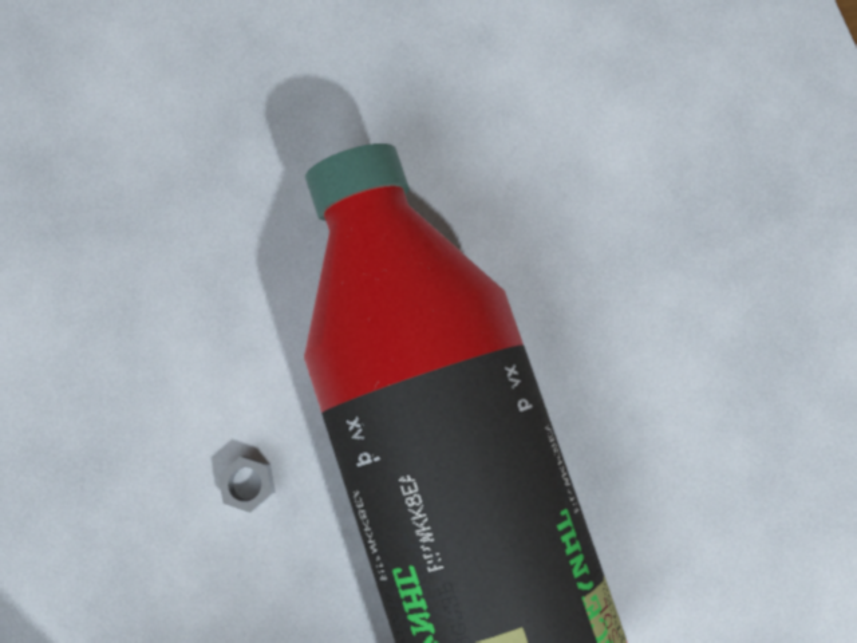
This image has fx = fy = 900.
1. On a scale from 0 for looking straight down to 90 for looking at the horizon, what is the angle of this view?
6°
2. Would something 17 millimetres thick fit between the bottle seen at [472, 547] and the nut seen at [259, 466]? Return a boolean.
true
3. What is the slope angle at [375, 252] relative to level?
29°
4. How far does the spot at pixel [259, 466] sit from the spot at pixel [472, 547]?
89 millimetres
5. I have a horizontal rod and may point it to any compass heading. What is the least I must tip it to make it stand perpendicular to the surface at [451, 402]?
82°
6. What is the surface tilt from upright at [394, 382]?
77°
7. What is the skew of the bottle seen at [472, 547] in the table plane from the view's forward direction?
19°
